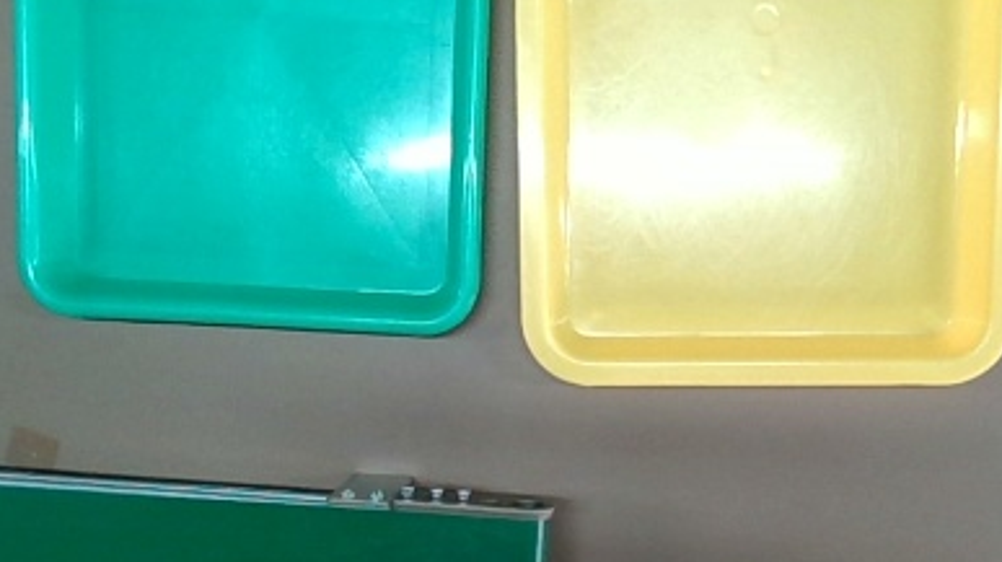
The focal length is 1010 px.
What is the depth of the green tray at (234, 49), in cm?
54.3
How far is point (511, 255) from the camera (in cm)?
56.0
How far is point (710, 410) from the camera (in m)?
0.568
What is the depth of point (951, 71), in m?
0.543
